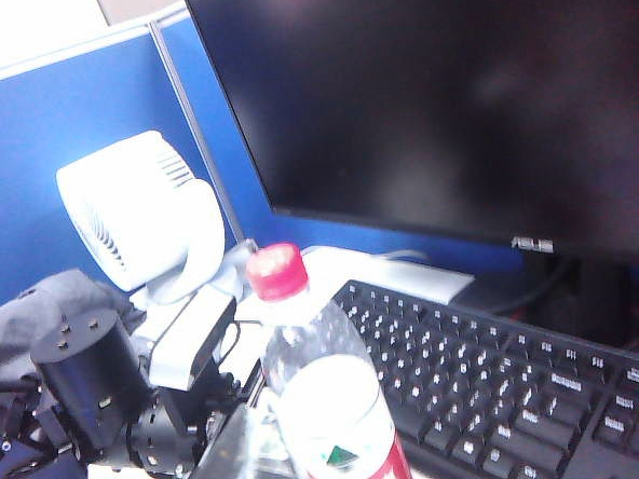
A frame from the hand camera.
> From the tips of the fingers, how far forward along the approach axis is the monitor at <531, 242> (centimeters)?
23.8 centimeters
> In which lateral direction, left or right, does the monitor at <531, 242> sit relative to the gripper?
right
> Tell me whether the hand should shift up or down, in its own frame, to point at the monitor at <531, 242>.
down
